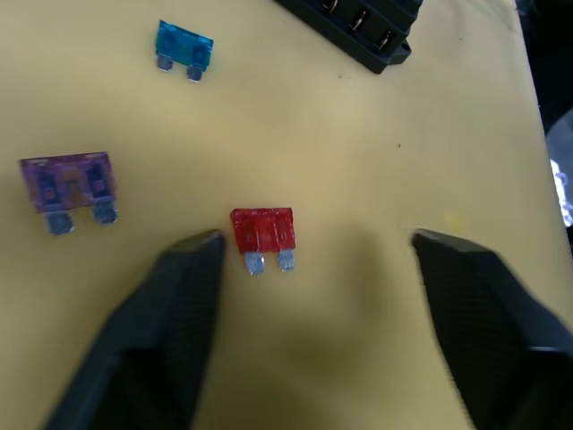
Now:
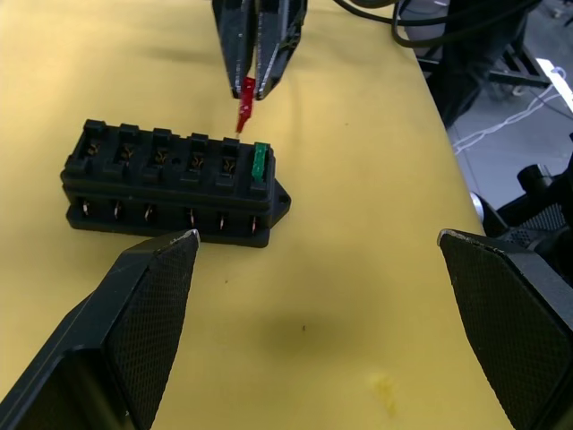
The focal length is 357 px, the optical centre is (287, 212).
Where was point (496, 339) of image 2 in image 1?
on the gripper
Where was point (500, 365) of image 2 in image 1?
on the gripper
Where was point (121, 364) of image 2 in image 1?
on the gripper
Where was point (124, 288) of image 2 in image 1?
on the gripper
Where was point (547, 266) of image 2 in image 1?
on the gripper
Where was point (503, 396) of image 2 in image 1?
on the gripper
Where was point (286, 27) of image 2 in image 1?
out of view
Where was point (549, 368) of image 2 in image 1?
on the gripper
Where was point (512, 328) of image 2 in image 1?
on the gripper
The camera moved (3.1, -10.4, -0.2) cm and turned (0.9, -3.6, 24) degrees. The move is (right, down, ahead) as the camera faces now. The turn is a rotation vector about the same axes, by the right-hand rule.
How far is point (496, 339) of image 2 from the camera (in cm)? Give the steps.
Same point in image 1: it moves with the camera, so can't triangulate
Depth by eye ≈ 7.6 cm
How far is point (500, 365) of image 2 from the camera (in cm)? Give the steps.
Same point in image 1: it moves with the camera, so can't triangulate
Depth by eye ≈ 7.4 cm
